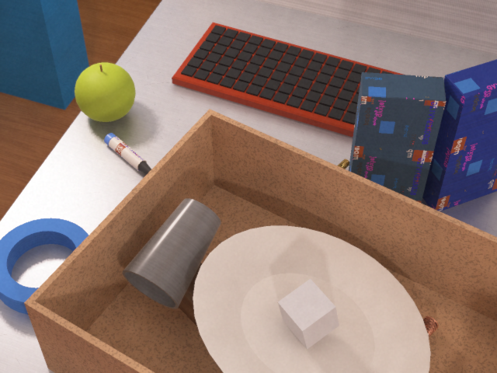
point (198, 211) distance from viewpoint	83.9 centimetres
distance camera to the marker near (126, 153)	102.0 centimetres
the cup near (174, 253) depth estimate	81.4 centimetres
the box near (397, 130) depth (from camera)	87.5 centimetres
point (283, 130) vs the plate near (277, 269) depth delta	21.7 centimetres
